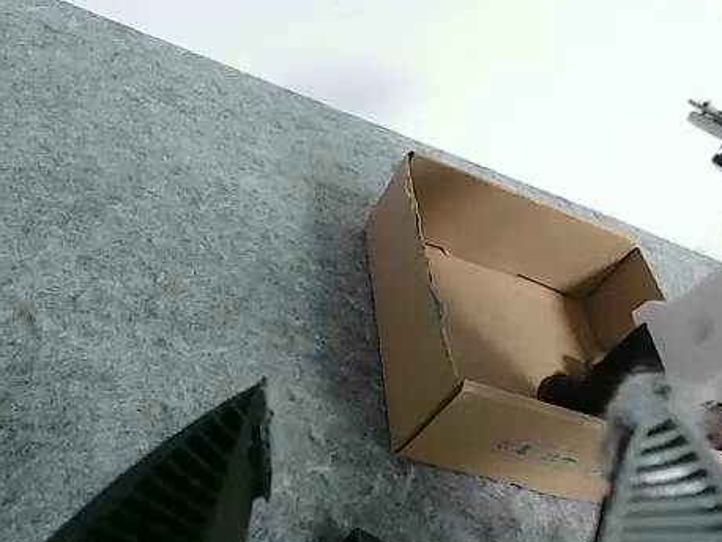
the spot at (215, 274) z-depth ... 31.5 centimetres
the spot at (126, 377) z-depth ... 25.4 centimetres
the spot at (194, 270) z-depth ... 31.1 centimetres
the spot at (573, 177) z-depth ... 54.2 centimetres
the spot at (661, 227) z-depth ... 58.2 centimetres
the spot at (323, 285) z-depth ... 34.7 centimetres
